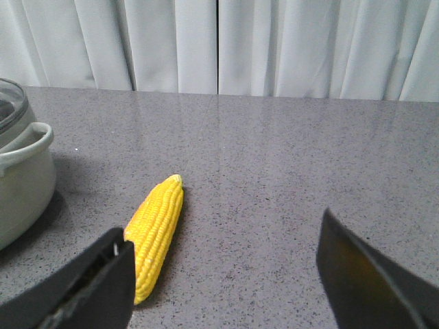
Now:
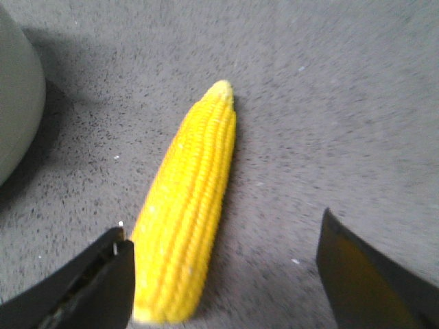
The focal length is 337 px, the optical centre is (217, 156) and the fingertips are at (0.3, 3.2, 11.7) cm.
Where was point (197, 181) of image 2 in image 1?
[157, 218]
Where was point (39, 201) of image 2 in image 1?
[42, 250]
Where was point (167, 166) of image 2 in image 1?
[138, 212]
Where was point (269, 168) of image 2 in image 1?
[204, 225]
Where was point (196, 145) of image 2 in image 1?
[157, 201]
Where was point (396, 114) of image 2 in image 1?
[283, 194]
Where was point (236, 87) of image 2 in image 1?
[185, 182]
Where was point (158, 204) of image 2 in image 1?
[132, 229]
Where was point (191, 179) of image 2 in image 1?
[153, 216]
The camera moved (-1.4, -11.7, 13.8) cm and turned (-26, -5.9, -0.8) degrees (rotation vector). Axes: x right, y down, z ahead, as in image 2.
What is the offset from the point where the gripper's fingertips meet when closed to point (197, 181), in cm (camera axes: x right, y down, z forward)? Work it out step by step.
Match in image 1: (157, 218)
Lens distortion: small
Corrected for the turn = (157, 218) rotated by (26, 5.9, 0.8) degrees = (192, 62)
Parallax in y = 62 - 181 = -119 px
Pixels from centre = 62 - 156 = -94 px
Depth = (focal length * move down - pixels from centre * move ahead) / parallax = (337 * (-11.7) - (-94) * 13.8) / (-119) = (-3942.9 - (-1297.2)) / (-119) = -2645.7 / (-119) = 22.2 cm
Right of the camera = (x - centre x) * depth / focal length = (197 - 217) * 22.2 / 337 = -1.3 cm
Down from the camera = (y - centre y) * depth / focal length = (181 - 156) * 22.2 / 337 = 1.6 cm
From the fingertips = (right, down, depth) - fingertips = (-1.3, 1.6, 22.2) - (0.3, 3.2, 11.7) = (-1.6, -1.6, 10.5) cm
Between the fingers? no
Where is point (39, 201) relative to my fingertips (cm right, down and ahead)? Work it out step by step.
Match in image 1: (42, 250)
Lens distortion: small
Corrected for the turn = (42, 250) rotated by (26, 5.9, 0.8) degrees = (87, 91)
Parallax in y = 91 - 201 = -110 px
Pixels from centre = 91 - 156 = -65 px
Depth = (focal length * move down - pixels from centre * move ahead) / parallax = (337 * (-11.7) - (-65) * 13.8) / (-110) = (-3942.9 - (-897)) / (-110) = -3045.9 / (-110) = 27.7 cm
Right of the camera ~ -14.5 cm
Down from the camera ~ 3.7 cm
From the fingertips = (right, down, depth) - fingertips = (-14.5, 3.7, 27.7) - (0.3, 3.2, 11.7) = (-14.8, 0.5, 16.0) cm
Between the fingers? no
